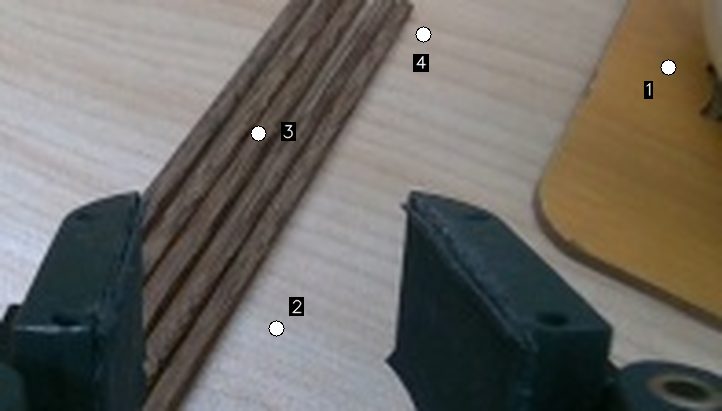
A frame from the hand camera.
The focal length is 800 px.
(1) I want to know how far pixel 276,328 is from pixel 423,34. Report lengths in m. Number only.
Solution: 0.086
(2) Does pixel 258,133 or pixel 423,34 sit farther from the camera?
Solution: pixel 423,34
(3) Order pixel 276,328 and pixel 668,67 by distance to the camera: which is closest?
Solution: pixel 276,328
